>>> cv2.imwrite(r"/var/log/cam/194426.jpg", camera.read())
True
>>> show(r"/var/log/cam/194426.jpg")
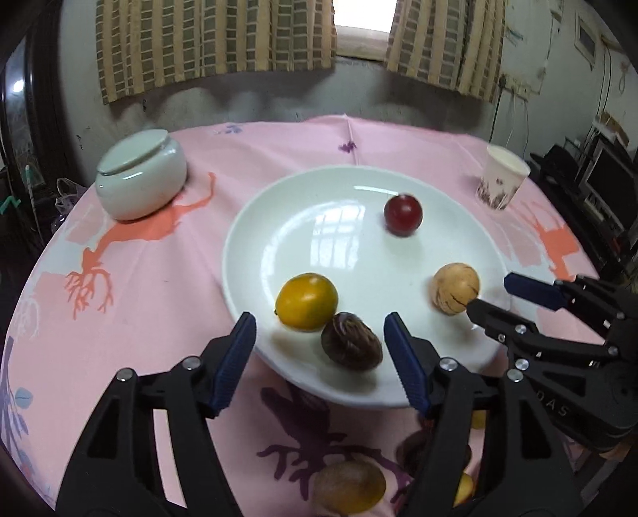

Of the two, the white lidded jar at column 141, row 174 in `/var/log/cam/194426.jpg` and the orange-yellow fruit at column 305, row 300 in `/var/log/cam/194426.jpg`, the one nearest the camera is the orange-yellow fruit.
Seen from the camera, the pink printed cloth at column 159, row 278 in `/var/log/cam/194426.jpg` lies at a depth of 19 centimetres.
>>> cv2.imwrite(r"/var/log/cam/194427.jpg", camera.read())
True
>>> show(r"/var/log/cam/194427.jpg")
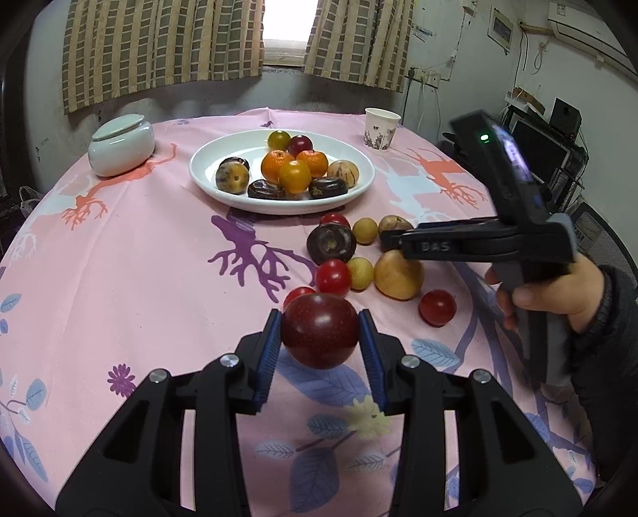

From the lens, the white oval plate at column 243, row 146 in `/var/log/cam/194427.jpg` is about 37 centimetres away.
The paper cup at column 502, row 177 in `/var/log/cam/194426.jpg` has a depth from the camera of 24 centimetres.
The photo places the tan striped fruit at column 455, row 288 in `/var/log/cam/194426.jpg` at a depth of 17 centimetres.
